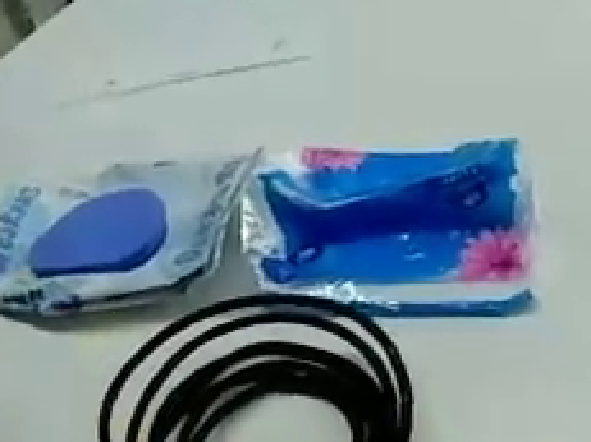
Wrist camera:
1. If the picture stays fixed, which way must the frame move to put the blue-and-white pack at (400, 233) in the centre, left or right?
right
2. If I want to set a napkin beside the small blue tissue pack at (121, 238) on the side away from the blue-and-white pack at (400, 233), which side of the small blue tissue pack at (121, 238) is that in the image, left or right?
left
